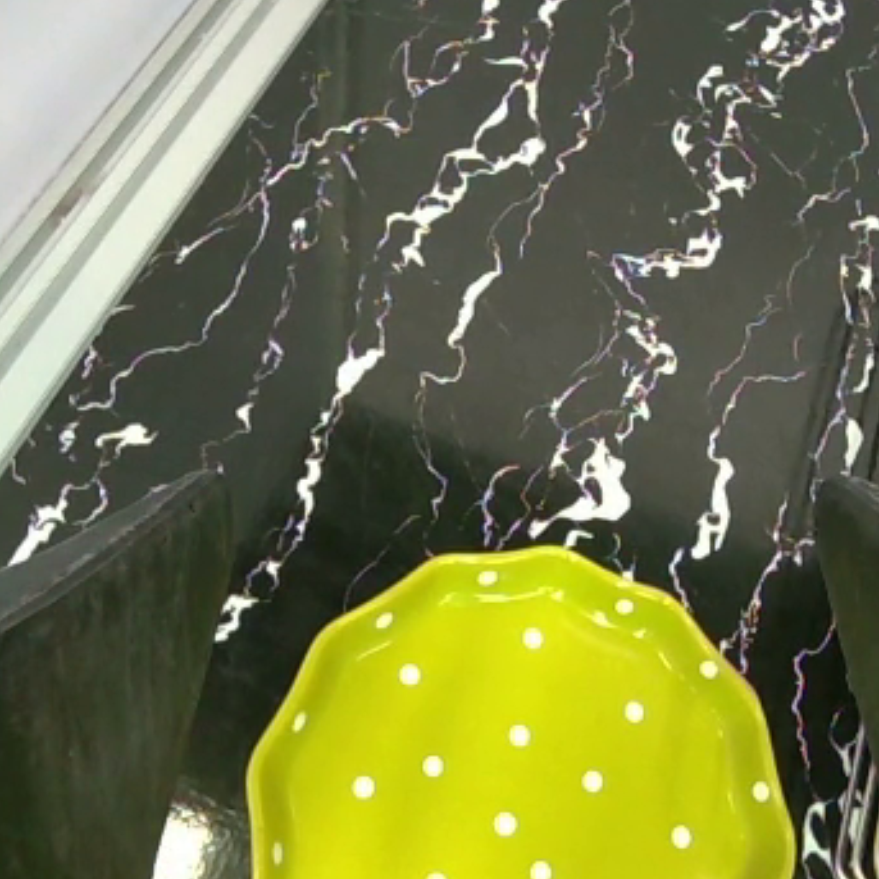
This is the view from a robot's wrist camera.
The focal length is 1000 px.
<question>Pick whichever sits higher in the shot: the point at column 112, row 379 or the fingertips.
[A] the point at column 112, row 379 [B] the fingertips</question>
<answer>[A]</answer>
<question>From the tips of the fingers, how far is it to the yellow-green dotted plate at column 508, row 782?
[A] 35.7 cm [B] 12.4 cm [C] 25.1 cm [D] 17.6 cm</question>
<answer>[C]</answer>
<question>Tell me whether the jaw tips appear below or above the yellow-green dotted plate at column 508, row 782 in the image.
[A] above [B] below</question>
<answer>[A]</answer>
